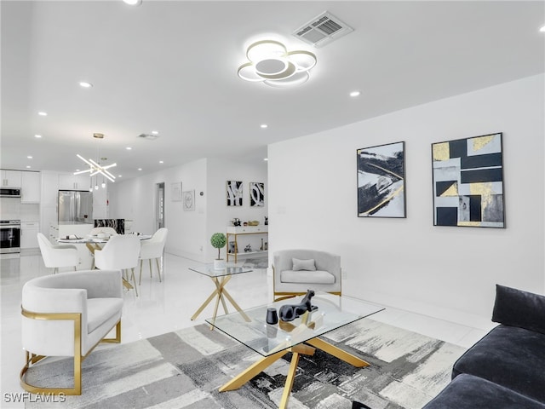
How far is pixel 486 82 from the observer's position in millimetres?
3121

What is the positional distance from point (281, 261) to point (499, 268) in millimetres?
2431

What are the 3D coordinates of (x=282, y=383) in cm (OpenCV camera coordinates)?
(7, 132, 226)

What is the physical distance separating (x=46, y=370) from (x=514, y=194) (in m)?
4.53

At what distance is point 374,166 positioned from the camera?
14.0 ft

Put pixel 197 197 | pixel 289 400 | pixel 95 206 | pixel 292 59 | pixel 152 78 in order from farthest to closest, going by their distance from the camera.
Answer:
pixel 95 206 > pixel 197 197 > pixel 152 78 > pixel 292 59 > pixel 289 400

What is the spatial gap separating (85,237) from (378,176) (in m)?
5.19

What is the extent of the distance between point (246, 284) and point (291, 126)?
109 inches

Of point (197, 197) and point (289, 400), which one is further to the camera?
point (197, 197)

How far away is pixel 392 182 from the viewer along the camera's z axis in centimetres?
406

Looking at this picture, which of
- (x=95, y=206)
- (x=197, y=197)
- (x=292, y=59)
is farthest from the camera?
(x=95, y=206)

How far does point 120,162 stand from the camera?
8.07m

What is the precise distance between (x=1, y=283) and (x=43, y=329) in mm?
4394

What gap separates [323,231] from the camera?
494 cm

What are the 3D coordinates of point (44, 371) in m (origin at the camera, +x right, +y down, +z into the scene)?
(-1.81, 1.32, 2.43)

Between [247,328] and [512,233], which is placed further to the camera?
[512,233]

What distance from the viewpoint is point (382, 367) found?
2480mm

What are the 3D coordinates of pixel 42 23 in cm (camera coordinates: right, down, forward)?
(-161, -126, 213)

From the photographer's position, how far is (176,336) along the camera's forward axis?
3076mm

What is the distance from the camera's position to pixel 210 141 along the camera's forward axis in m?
5.70

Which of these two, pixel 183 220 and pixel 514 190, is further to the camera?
pixel 183 220

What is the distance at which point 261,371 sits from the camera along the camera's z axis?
236 cm

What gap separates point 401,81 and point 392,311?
272 cm
